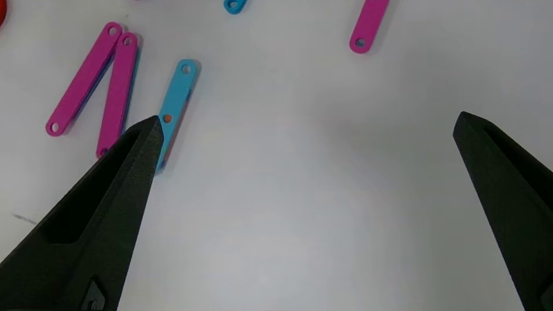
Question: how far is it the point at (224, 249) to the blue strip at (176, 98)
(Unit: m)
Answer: About 0.149 m.

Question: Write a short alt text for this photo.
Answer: Black gripper fingers over a white surface with scattered pink and blue strips.

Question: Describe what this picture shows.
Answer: A white surface holds a few pink and blue strips with holes in them, mostly toward the top and left, with two black gripper fingers reaching in from the lower left and right edges.

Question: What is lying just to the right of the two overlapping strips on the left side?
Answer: A blue strip with holes in it lies just to their right.

